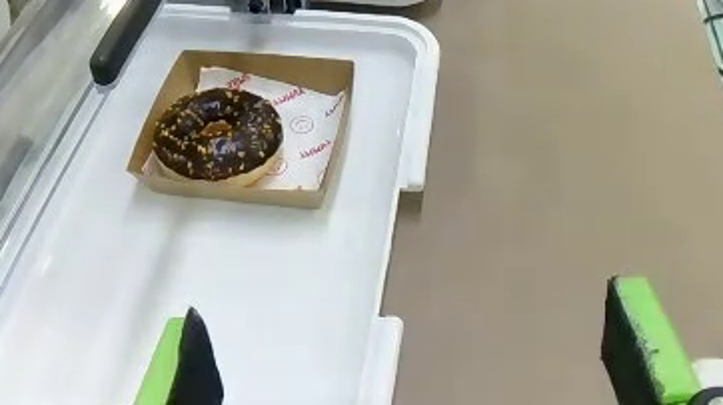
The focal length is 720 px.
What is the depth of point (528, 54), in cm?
60.3
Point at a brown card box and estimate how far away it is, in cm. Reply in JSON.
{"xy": [318, 74], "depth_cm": 56.1}
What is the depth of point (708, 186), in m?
0.491
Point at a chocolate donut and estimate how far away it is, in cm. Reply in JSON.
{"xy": [216, 134], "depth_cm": 51.1}
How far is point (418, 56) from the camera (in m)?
0.569
